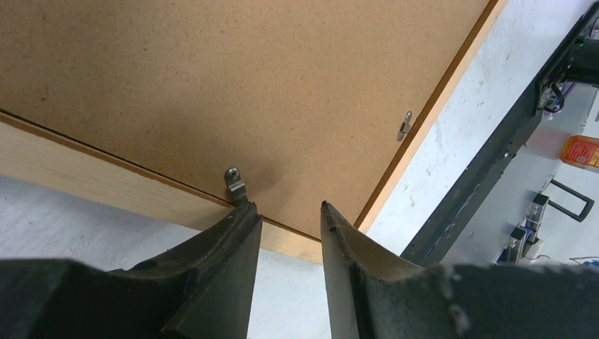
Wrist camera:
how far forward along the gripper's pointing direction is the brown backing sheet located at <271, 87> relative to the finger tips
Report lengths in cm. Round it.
4 centimetres
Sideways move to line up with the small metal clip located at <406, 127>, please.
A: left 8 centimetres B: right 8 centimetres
B: right 8 centimetres
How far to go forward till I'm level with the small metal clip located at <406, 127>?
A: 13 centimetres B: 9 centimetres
B: 9 centimetres
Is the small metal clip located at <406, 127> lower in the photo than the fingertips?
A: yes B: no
B: no
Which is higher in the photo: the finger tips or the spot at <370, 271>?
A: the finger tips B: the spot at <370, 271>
A: the finger tips
